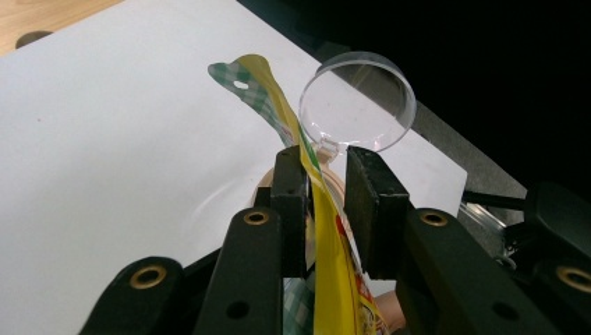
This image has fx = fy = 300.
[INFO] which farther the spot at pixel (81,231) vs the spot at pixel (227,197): The spot at pixel (227,197)
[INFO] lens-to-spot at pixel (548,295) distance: 6 cm
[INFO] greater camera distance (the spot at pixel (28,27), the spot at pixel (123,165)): The spot at pixel (28,27)
